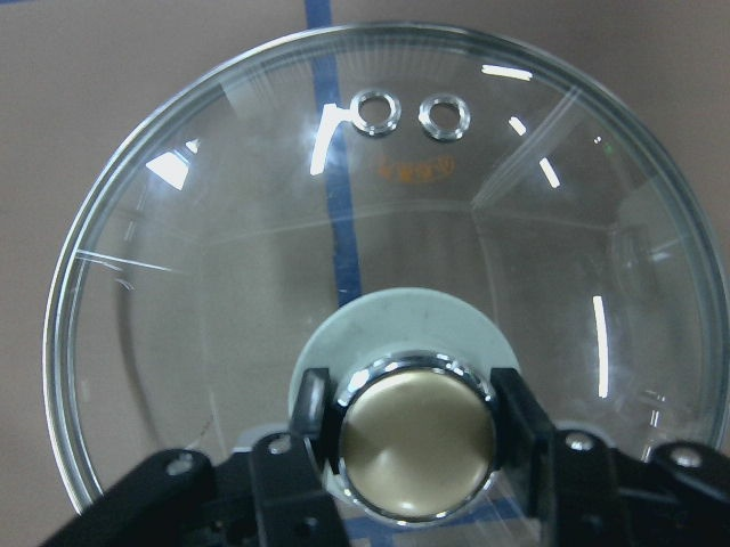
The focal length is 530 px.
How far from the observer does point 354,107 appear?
216 millimetres

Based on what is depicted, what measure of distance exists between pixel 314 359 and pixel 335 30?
0.377 ft

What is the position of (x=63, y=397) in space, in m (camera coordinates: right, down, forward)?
(-0.108, 0.044, 0.184)

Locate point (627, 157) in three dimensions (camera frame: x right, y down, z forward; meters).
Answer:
(0.095, -0.043, 0.200)

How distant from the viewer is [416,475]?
127 millimetres

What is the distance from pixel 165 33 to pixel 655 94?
0.654 feet

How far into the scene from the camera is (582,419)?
22.1 cm

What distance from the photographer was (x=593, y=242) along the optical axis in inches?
8.72

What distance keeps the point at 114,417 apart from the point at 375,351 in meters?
0.144

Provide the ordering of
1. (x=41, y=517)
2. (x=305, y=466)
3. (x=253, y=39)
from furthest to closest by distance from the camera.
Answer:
(x=41, y=517) → (x=253, y=39) → (x=305, y=466)

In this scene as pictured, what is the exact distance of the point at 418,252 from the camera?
22.8 centimetres

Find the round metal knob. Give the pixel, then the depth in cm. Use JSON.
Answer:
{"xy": [418, 440], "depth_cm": 12.7}

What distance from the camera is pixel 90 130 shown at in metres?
0.216

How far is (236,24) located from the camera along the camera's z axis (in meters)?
0.213

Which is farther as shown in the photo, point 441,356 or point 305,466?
point 441,356

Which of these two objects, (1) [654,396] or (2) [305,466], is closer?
(2) [305,466]

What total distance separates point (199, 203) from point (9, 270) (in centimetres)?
8.4

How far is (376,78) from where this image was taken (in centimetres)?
21.1
